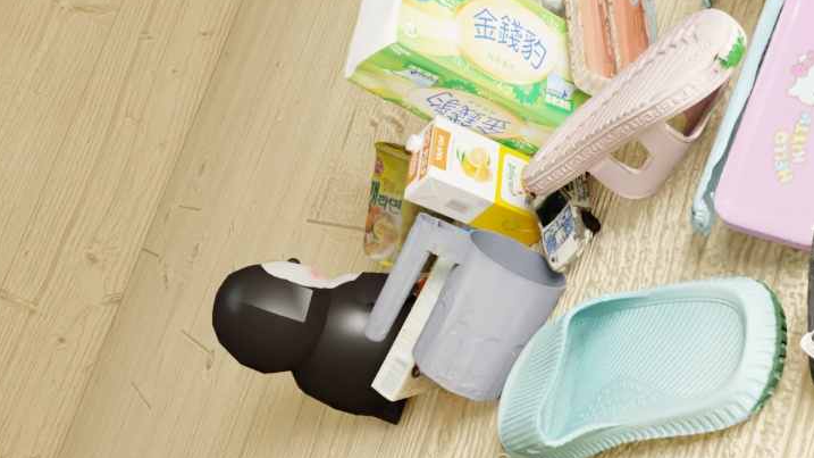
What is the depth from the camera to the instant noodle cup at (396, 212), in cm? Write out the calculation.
Opposite edges: (401, 144), (386, 268)
Actual span across the line of sight ≈ 11.9 cm
Span in pixels = √((401 − 386)² + (268 − 144)²) = 125 px
Focal length ≈ 1040 px
Depth = focal length × actual span / span in pixels = 1040 × 11.9 / 125 = 99.0 cm
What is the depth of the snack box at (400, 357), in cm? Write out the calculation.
Opposite edges: (439, 218), (396, 400)
Actual span across the line of sight ≈ 15.4 cm
Span in pixels = √((439 − 396)² + (400 − 218)²) = 187 px
Depth = focal length × actual span / span in pixels = 1040 × 15.4 / 187 = 85.6 cm
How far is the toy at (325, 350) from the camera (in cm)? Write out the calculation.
Opposite edges: (212, 311), (410, 311)
Actual span across the line of sight ≈ 17.8 cm
Span in pixels = 410 − 212 = 198 px
Depth = focal length × actual span / span in pixels = 1040 × 17.8 / 198 = 93.5 cm
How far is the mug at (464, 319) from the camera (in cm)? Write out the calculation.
Opposite edges: (507, 236), (424, 375)
Actual span across the line of sight ≈ 12.1 cm
Span in pixels = √((507 − 424)² + (375 − 236)²) = 162 px
Depth = focal length × actual span / span in pixels = 1040 × 12.1 / 162 = 77.7 cm
